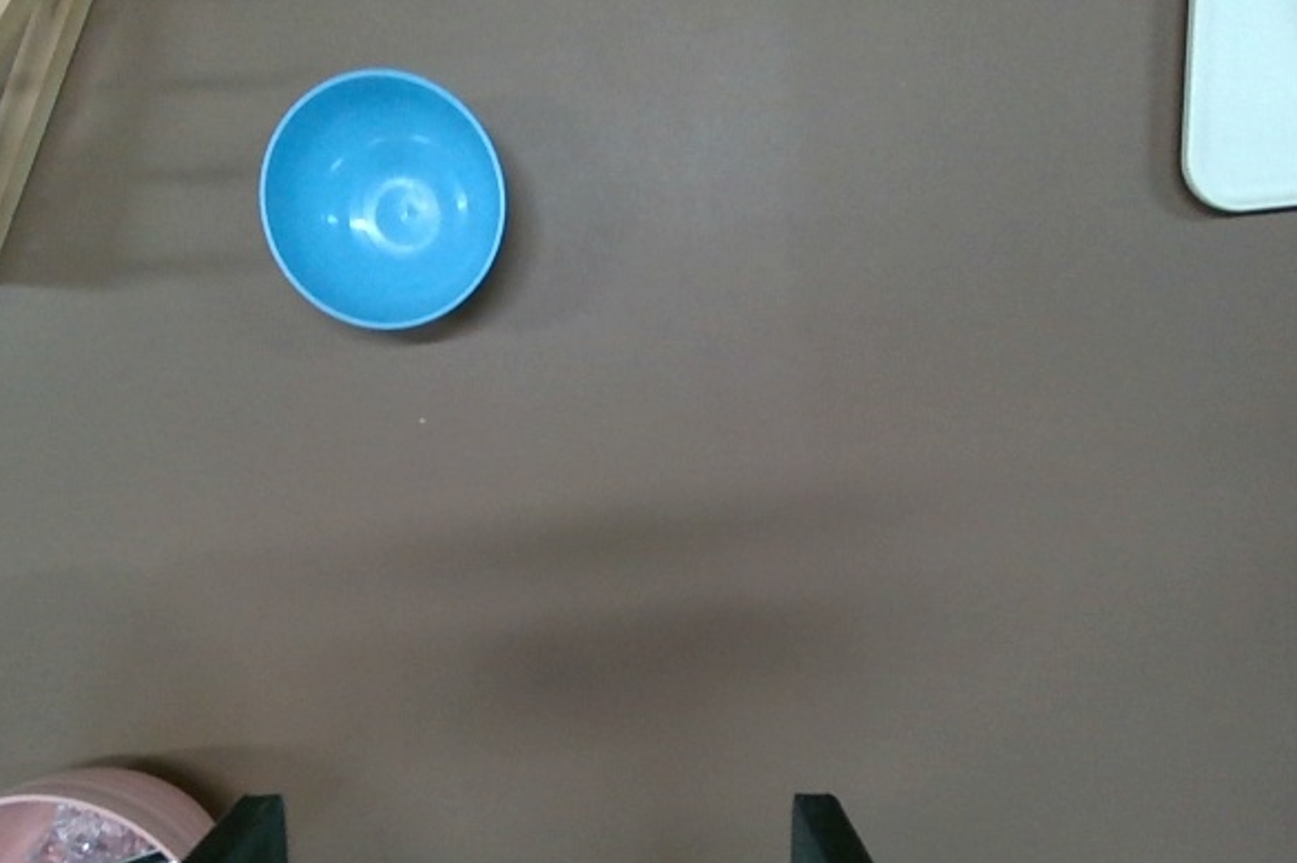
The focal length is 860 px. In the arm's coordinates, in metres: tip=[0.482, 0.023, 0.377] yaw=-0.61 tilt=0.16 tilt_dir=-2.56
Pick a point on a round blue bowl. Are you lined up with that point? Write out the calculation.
Round blue bowl: pixel (379, 182)
Where the gripper would land: (614, 447)
Gap right in the picture ≈ -0.132 m
Gap up in the picture ≈ 0.161 m
Picture right, in the arm's axes = (cos(yaw), sin(yaw)) = (cos(-0.61), sin(-0.61)) = (0.820, -0.573)
Picture up, in the arm's axes = (-sin(yaw), cos(yaw)) = (0.573, 0.820)
Move = gap right * picture right + gap up * picture up = -0.132 * (0.820, -0.573) + 0.161 * (0.573, 0.820) = (-0.016, 0.208) m
New position = tip + move = (0.482, 0.023) + (-0.016, 0.208) = (0.466, 0.231) m
Length of the move = sqrt((-0.016)^2 + 0.208^2) = 0.209 m
Lined up (within 0.02 m)? 0.209 >= 0.02, so no
